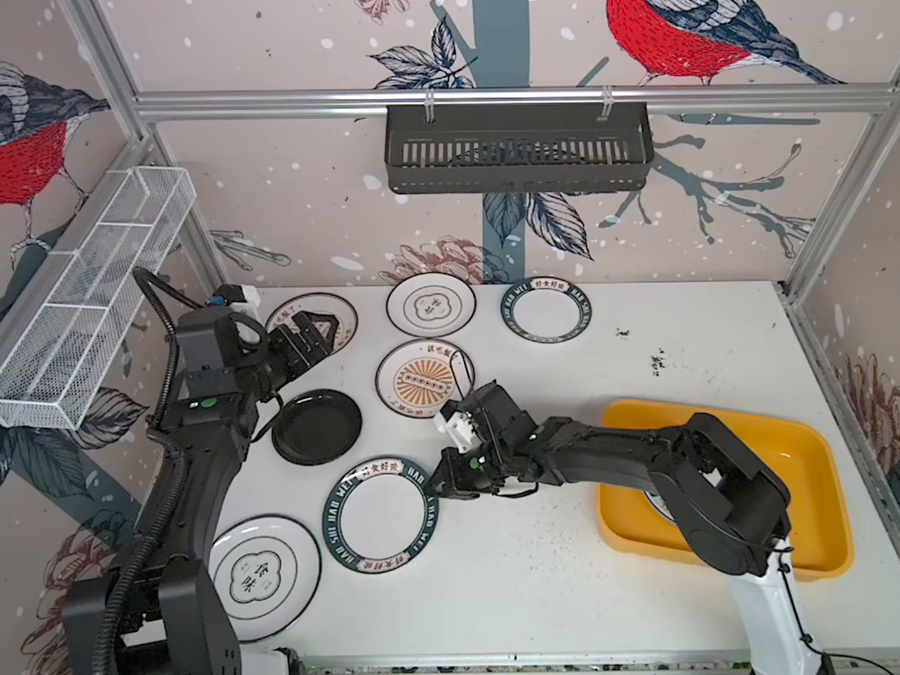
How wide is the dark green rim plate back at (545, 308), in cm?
17.6
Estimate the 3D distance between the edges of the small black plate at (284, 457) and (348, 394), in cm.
14.8
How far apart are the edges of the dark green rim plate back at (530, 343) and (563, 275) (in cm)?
17.9
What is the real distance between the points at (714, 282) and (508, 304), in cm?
43.9
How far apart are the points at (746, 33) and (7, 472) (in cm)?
115.8
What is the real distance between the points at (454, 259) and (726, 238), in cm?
54.4
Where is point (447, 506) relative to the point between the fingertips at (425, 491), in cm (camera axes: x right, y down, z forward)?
3.2, 2.8, 1.7
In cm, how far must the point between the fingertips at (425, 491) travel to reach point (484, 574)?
15.0
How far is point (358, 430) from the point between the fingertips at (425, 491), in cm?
16.5
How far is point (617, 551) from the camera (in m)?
0.88
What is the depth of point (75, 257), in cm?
77.7
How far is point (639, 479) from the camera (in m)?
0.59
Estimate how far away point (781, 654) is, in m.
0.61
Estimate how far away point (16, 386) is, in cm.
67.8
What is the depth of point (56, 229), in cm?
80.6
